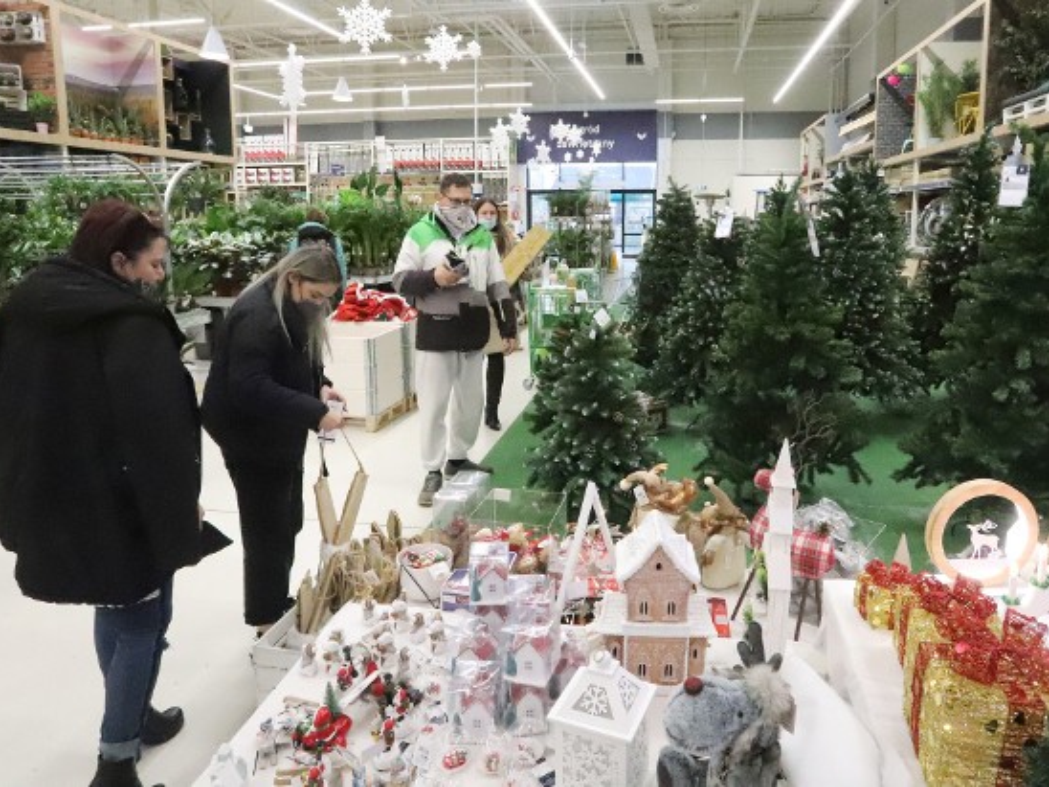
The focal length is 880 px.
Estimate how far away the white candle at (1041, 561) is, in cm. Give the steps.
Opposite edges: (1041, 543), (1038, 586)
True size ≈ 9.6 cm
Apparent size = √((1041 - 1038)² + (586 - 543)²) = 43 px
Depth = focal length × true size / apparent size = 880 × 9.6 / 43 = 196.5 cm
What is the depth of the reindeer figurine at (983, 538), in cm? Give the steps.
Opposite edges: (986, 518), (986, 558)
True size ≈ 10.4 cm
Apparent size = 558 - 518 = 40 px
Depth = focal length × true size / apparent size = 880 × 10.4 / 40 = 228.8 cm
